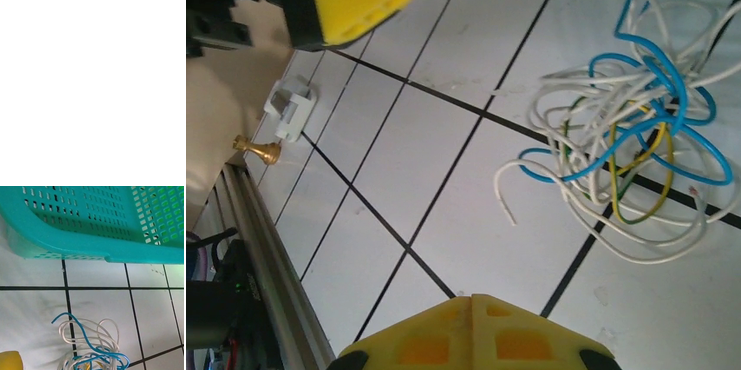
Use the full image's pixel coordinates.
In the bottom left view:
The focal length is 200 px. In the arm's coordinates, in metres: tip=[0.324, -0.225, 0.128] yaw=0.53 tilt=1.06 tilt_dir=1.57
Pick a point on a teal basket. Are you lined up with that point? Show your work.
Teal basket: pixel (108, 212)
Going straight down, the gripper lands at: (29, 365)
Gap right in the image ≈ 0.075 m
Gap up in the image ≈ 0.212 m
Image right, in the arm's axes = (cos(yaw), sin(yaw)) = (cos(0.53), sin(0.53)) = (0.863, 0.506)
Image up, in the arm's axes = (-sin(yaw), cos(yaw)) = (-0.506, 0.863)
Move = gap right × image right + gap up × image up = 0.075 × (0.863, 0.506) + 0.212 × (-0.506, 0.863) = (-0.043, 0.221) m
Target = tip + move = (0.324, -0.225) + (-0.043, 0.221) = (0.281, -0.004) m
Length of the move = √((-0.043)² + 0.221²) = 0.225 m
Lined up (within 0.02 m)? 0.225 ≥ 0.02, so no
